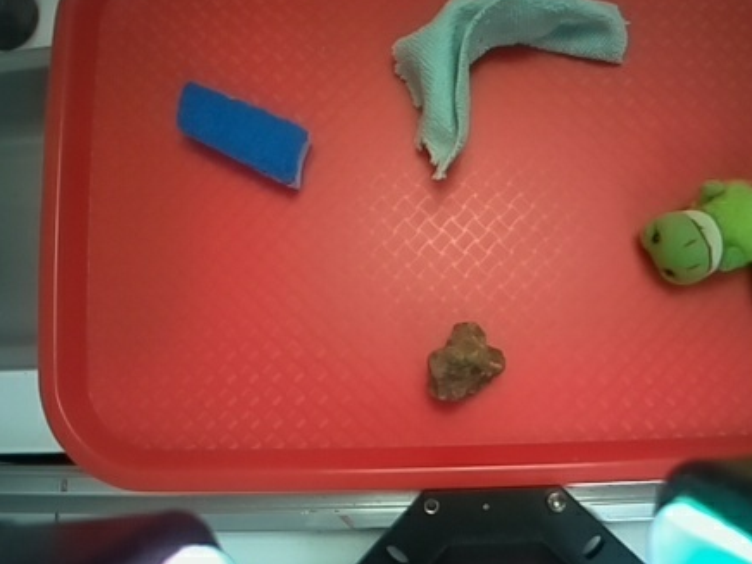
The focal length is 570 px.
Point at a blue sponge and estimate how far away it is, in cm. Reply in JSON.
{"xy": [242, 133], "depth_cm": 26.6}
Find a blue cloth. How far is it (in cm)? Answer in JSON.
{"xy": [488, 42], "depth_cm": 26.9}
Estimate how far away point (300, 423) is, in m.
0.271
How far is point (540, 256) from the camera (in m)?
0.279
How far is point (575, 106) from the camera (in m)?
0.284
